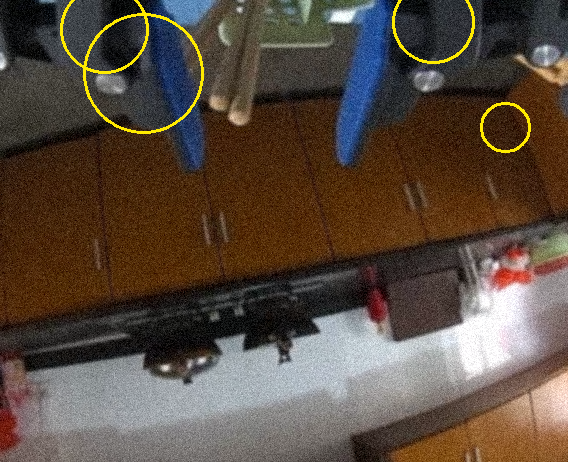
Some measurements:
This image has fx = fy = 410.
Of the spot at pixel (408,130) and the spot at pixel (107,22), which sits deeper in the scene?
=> the spot at pixel (408,130)
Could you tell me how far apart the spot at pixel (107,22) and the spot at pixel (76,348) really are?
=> 1.93 meters
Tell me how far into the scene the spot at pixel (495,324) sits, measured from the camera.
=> 2.06 meters
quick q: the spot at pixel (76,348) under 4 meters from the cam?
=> yes
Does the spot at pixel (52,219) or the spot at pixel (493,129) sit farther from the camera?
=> the spot at pixel (493,129)
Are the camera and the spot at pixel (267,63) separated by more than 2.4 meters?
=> no
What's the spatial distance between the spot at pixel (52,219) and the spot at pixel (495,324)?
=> 2.25 meters
